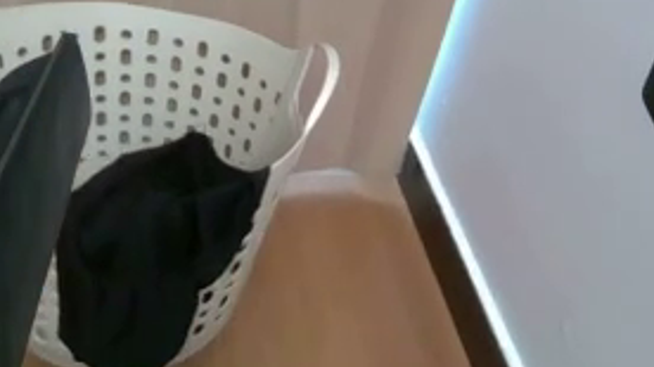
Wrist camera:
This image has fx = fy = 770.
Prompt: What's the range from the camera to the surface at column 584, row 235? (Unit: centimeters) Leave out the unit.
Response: 81.2

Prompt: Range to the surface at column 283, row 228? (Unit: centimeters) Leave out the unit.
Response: 118.1

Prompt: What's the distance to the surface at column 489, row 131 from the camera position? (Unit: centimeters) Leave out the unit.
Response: 99.9

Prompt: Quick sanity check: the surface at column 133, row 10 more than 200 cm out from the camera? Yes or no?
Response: no

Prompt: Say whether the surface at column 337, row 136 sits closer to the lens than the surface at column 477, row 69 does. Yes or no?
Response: no

